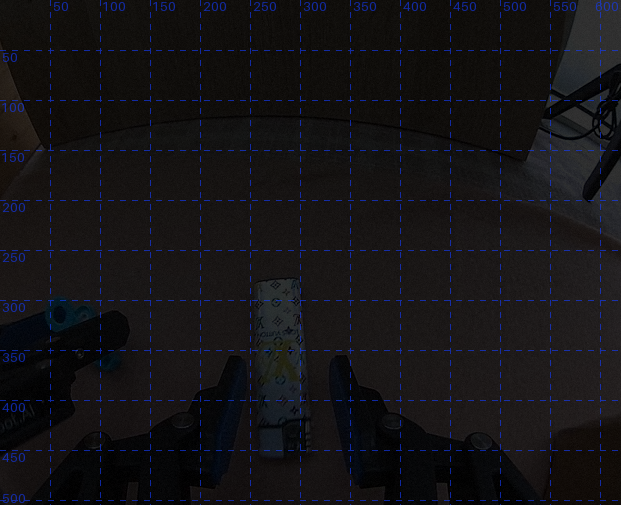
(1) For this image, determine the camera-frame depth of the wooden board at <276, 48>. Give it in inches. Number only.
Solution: 7.2
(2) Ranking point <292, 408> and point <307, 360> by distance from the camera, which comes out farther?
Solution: point <307, 360>
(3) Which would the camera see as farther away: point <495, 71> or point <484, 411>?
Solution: point <495, 71>
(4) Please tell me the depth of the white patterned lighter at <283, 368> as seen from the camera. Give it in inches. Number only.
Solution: 4.7
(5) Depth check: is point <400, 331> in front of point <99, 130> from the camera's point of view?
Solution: yes
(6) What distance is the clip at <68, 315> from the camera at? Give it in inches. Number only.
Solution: 4.7
